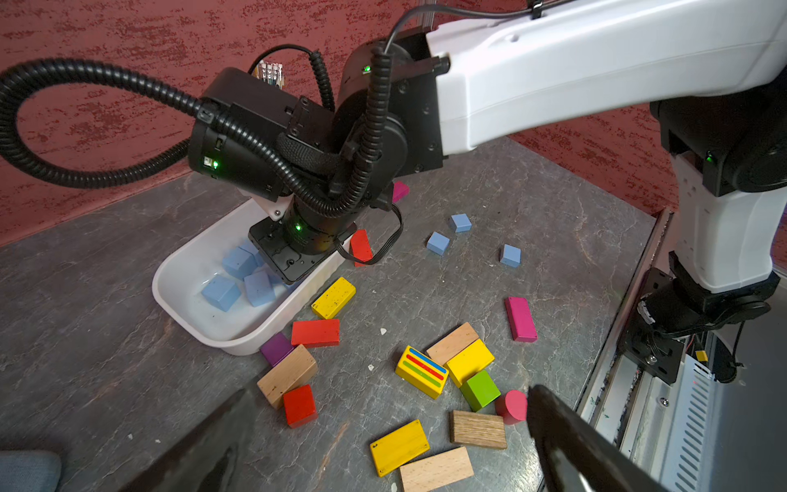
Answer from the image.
If the wooden block at [476, 429] were stacked directly on top of the blue cube at [219, 292], which way would the wooden block at [476, 429] have to shift sideways in the image: right or left?
left
If the picture were mirrored vertically, on which side of the blue cube at [219, 292] would the wooden block at [476, 429] show up, right or left?
right
With the origin at the red block at [299, 400] and x increasing to the left in the image, is the magenta rectangular block at [520, 320]'s x coordinate positive or negative?
negative
If the arm must approach the magenta rectangular block at [520, 320] from the side without crossing over the red block at [299, 400] in the image, should it come from the left or right?
right
